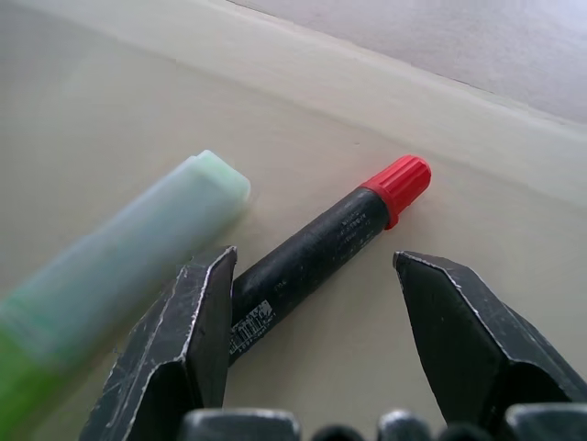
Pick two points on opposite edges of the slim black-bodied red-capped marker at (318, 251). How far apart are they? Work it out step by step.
True size ≈ 1.7 cm
Edges: (300, 230), (335, 271)
Apparent size = sqrt((335 - 300)^2 + (271 - 230)^2) = 54 px
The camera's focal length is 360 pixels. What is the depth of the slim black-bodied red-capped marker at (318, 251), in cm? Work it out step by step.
Depth = focal length * true size / apparent size = 360 * 1.7 / 54 = 11.3 cm
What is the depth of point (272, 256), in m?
0.11
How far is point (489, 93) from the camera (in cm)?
16.2
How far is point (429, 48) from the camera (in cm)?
16.9
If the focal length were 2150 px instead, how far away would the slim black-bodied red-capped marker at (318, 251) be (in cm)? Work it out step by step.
Depth = focal length * true size / apparent size = 2150 * 1.7 / 54 = 67.7 cm
